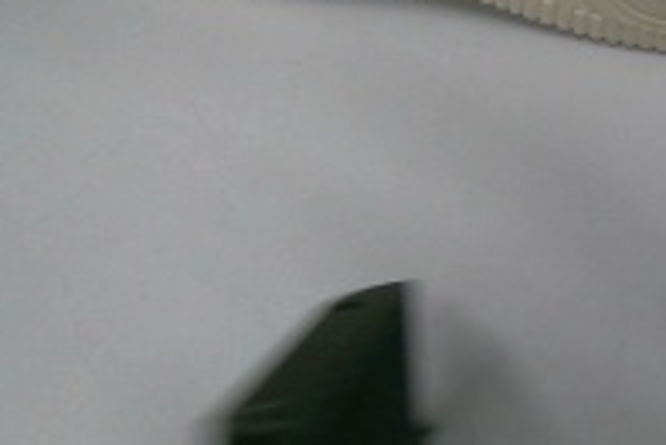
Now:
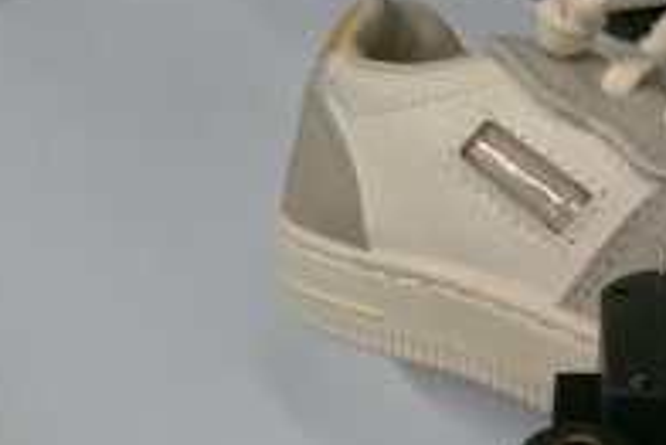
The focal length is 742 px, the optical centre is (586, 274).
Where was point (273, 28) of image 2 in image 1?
out of view
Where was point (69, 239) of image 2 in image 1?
out of view
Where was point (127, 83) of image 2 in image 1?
out of view
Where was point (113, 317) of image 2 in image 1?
out of view
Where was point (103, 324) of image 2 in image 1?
out of view
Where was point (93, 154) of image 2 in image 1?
out of view
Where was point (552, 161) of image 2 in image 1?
out of view
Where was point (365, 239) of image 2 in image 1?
out of view
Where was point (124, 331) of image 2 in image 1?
out of view
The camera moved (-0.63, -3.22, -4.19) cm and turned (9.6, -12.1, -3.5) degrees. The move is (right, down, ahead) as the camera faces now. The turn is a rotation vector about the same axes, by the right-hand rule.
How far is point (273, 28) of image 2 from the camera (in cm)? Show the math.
Same point in image 1: out of view, so can't triangulate
Depth by eye ≈ 28.2 cm
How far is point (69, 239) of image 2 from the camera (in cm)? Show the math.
Same point in image 1: out of view, so can't triangulate
Depth by eye ≈ 23.4 cm
